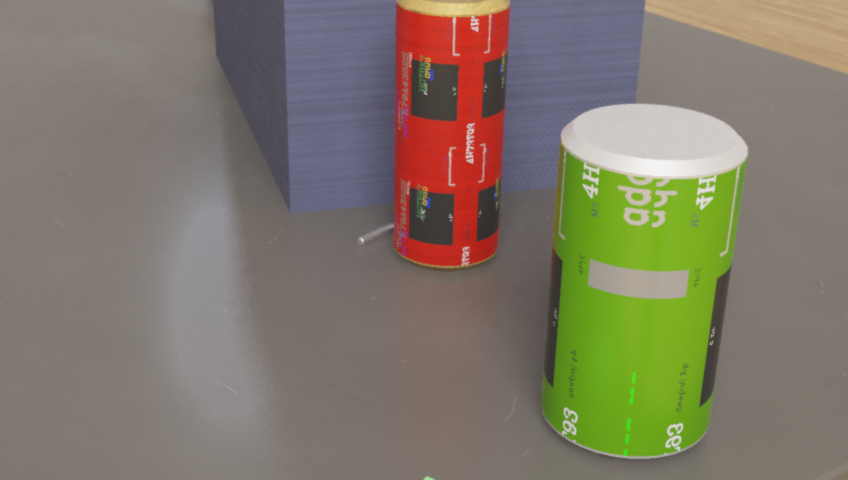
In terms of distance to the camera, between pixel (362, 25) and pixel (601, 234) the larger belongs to pixel (362, 25).
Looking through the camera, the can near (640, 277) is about 422 millimeters away.
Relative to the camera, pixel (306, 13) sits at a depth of 615 millimeters.
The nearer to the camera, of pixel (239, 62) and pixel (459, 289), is pixel (459, 289).
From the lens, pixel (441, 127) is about 563 millimeters away.
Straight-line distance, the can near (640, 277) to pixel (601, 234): 20 millimeters.
